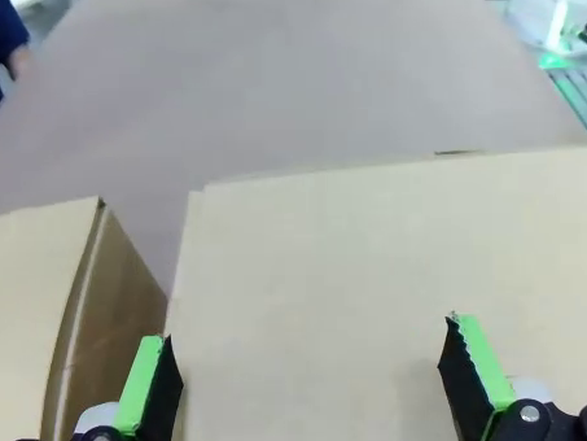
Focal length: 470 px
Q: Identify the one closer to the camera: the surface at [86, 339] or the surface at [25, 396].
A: surface at [25, 396]
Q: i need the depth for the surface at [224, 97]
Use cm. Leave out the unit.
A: 41.0
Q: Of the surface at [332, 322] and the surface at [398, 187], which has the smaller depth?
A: surface at [332, 322]
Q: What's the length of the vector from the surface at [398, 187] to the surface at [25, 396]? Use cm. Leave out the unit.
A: 17.4
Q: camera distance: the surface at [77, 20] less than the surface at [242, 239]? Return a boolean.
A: False
